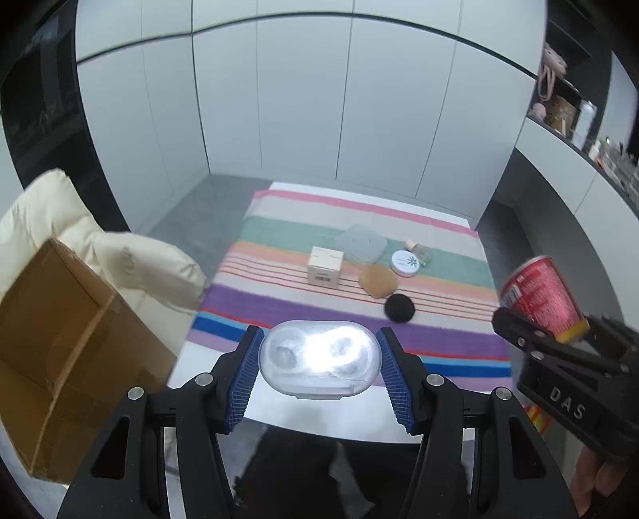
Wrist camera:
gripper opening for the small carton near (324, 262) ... 50 mm
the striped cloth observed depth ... 409 mm
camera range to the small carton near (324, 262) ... 384 mm
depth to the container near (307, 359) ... 110 mm
